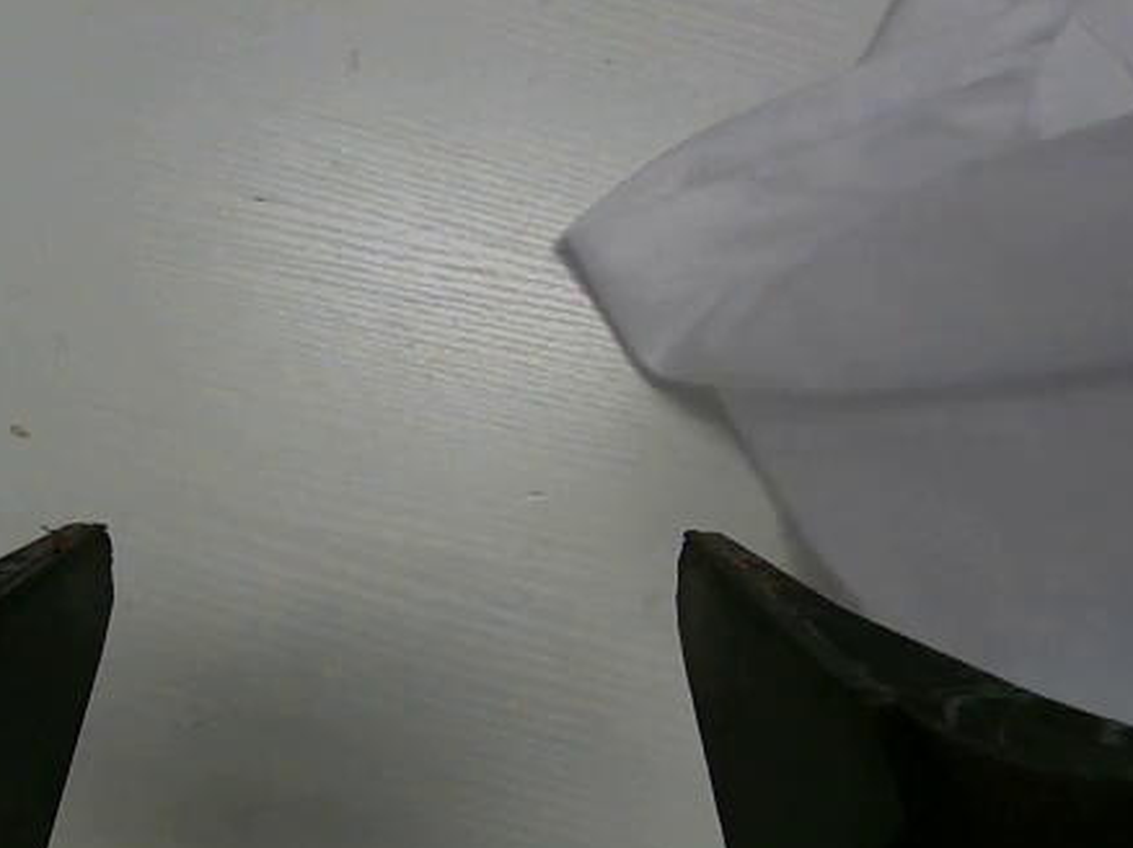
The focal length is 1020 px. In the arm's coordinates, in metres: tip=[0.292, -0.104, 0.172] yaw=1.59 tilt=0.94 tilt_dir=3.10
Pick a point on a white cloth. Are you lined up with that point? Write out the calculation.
White cloth: pixel (966, 275)
Where the gripper would land if it went straight down: (366, 522)
Gap right in the image ~ 0.189 m
Gap up in the image ~ 0.077 m
Image right, in the arm's axes = (cos(yaw), sin(yaw)) = (cos(1.59), sin(1.59)) = (-0.019, 1.000)
Image up, in the arm's axes = (-sin(yaw), cos(yaw)) = (-1.000, -0.019)
Move = gap right * image right + gap up * image up = 0.189 * (-0.019, 1.000) + 0.077 * (-1.000, -0.019) = (-0.081, 0.188) m
Goal = tip + move = (0.292, -0.104) + (-0.081, 0.188) = (0.211, 0.084) m
Length of the move = sqrt((-0.081)**2 + 0.188**2) = 0.205 m
Lined up (within 0.02 m)? 0.205 >= 0.02, so no
